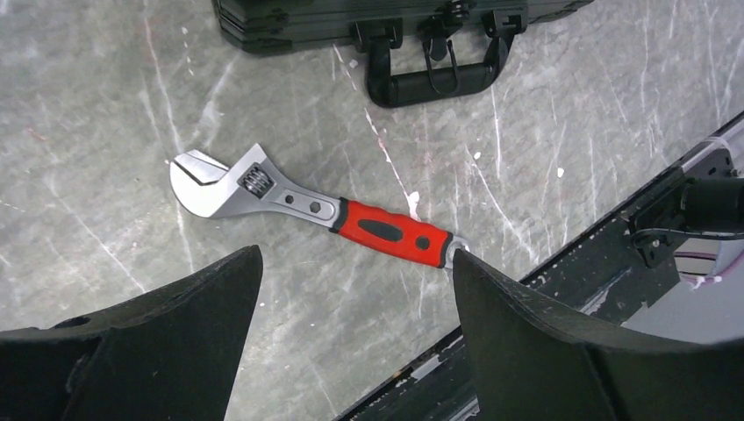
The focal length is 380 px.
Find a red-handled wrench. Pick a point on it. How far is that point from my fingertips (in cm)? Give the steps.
Where the fingertips would meet: pixel (355, 257), depth ≈ 14.9 cm
Red-handled wrench: pixel (220, 192), depth ≈ 26.6 cm
Forward = object depth - fingertip depth = 26.6 - 14.9 = 11.7 cm
Right of the fingertips ≈ -10.0 cm
Down from the fingertips ≈ -3.2 cm
Distance = sqrt(forward^2 + right^2 + down^2) = sqrt(11.7^2 + (-10.0)^2 + (-3.2)^2) = 15.7 cm
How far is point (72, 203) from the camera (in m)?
0.248
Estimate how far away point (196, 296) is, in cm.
9.3
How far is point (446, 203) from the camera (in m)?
0.350
